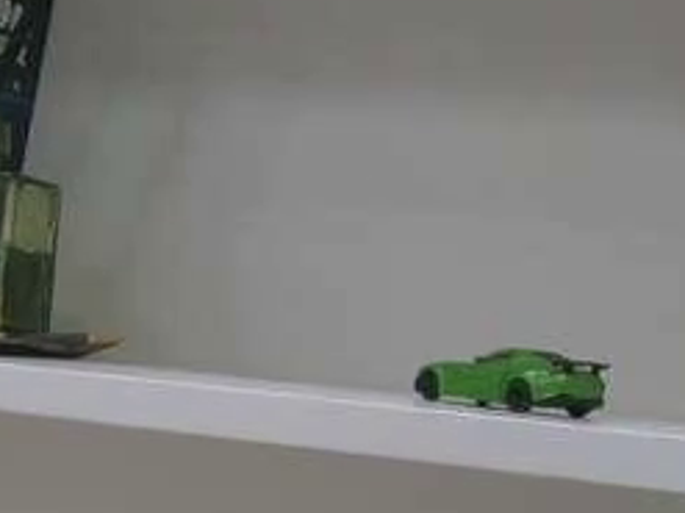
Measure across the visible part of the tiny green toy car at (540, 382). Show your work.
True size ≈ 7.5 cm
Edges: (420, 371), (605, 388)
Apparent size = √((605 - 420)² + (388 - 371)²) = 186 px
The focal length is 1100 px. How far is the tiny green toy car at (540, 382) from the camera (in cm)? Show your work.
Depth = focal length × true size / apparent size = 1100 × 7.5 / 186 = 44.4 cm
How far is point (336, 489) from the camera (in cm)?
62.1
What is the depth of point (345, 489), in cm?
61.9
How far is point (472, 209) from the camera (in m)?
0.60
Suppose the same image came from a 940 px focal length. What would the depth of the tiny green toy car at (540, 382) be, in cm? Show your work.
Depth = focal length × true size / apparent size = 940 × 7.5 / 186 = 37.9 cm
